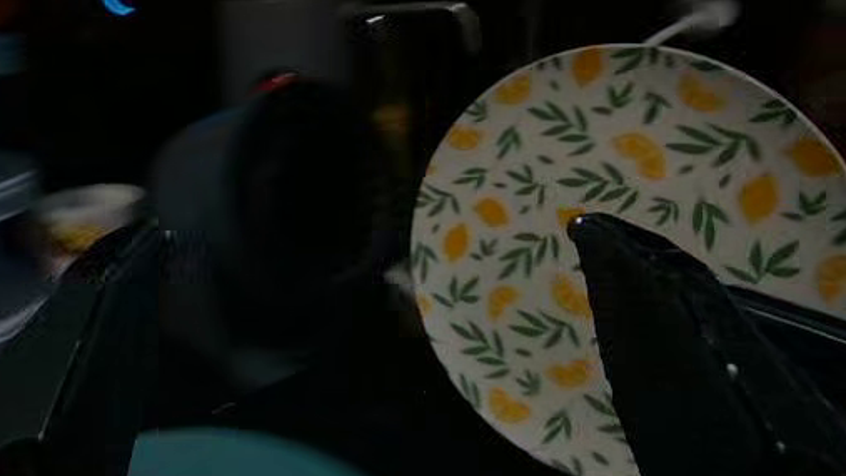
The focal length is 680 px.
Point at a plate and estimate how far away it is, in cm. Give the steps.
Pixel: (658, 137)
Edges: (454, 382), (790, 105)
Span in the image = √((790 − 454)² + (382 − 105)²) = 435 px
Real span ≈ 18.1 cm
Depth = focal length × real span ÷ span in the image = 680 × 18.1 ÷ 435 = 28.3 cm
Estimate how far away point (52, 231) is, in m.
0.49
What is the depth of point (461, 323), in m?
0.33
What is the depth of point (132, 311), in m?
0.09
